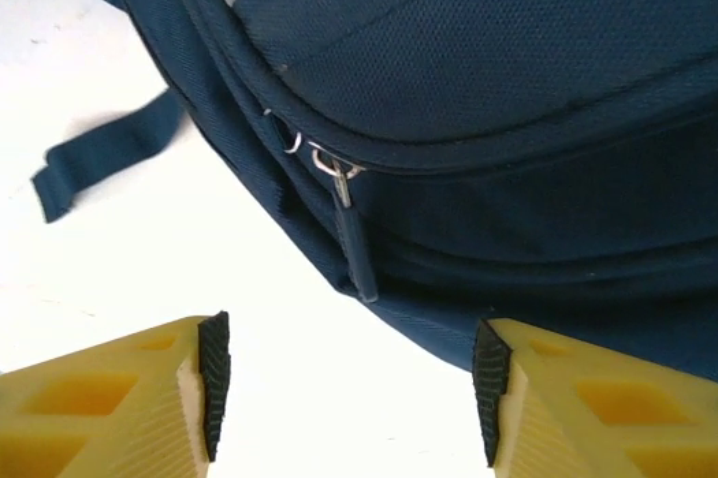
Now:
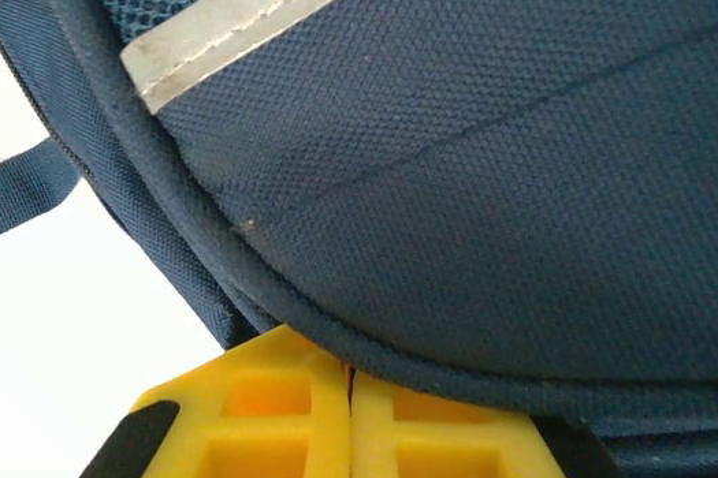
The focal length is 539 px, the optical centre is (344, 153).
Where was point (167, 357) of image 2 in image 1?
[240, 277]
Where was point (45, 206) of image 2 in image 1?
[150, 153]
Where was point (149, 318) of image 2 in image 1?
[227, 245]
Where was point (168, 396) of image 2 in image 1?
on the gripper
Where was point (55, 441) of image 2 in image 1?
hidden
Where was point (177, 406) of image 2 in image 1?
on the gripper
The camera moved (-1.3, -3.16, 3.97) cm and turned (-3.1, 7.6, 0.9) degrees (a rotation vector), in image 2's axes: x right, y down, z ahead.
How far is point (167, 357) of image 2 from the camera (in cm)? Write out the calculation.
Same point in image 1: (240, 277)
Lens distortion: small
Without the rotation = (240, 277) rotated by (3.1, -7.6, -0.9) degrees = (167, 253)
Disparity in y = 253 - 357 = -104 px
Pixels from centre = 253 - 153 = 100 px
Depth = (focal length · move down - pixels from centre · move ahead) / disparity = (539 · (-3.16) - 100 · 3.97) / (-104) = (-1703.24 - 397) / (-104) = -2100.24 / (-104) = 20.2 cm
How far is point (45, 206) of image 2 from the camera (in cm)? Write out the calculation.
Same point in image 1: (150, 153)
Lens distortion: small
Without the rotation = (150, 153) rotated by (3.1, -7.6, -0.9) degrees = (64, 127)
Disparity in y = 127 - 206 = -79 px
Pixels from centre = 127 - 153 = -26 px
Depth = (focal length · move down - pixels from centre · move ahead) / disparity = (539 · (-3.16) - (-26) · 3.97) / (-79) = (-1703.24 - (-103.22)) / (-79) = -1600.02 / (-79) = 20.3 cm
